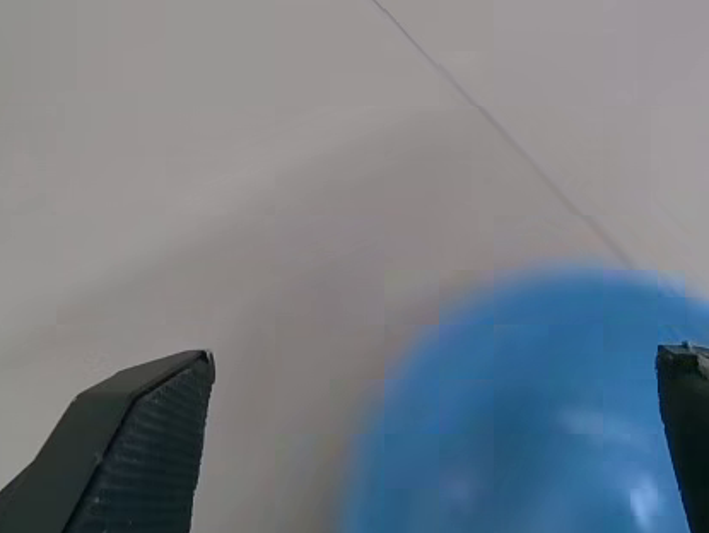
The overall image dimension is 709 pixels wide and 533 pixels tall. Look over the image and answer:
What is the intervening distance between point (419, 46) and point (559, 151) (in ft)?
0.222

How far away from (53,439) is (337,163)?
0.166m

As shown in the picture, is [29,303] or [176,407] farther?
[29,303]

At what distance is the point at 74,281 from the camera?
0.591 ft

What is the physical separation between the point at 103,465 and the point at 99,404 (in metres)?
0.012

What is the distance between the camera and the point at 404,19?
0.267 metres

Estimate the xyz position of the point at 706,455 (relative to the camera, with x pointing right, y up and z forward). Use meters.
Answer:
(0.045, -0.024, 0.083)

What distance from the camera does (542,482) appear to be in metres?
0.185

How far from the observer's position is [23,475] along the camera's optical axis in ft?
0.219

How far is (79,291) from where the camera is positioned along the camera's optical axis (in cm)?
17.9

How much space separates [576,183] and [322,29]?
0.112 metres

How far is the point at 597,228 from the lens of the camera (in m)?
0.250

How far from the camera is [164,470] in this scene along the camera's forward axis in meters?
0.081

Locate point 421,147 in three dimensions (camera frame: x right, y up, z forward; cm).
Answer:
(2.4, 4.2, 24.1)

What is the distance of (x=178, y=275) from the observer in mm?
189

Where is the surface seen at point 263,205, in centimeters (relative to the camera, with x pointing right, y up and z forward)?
(-2.8, 1.8, 20.9)

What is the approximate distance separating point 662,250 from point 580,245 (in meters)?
0.038

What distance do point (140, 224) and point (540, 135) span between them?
0.155 metres

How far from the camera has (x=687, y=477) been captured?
8.9 cm
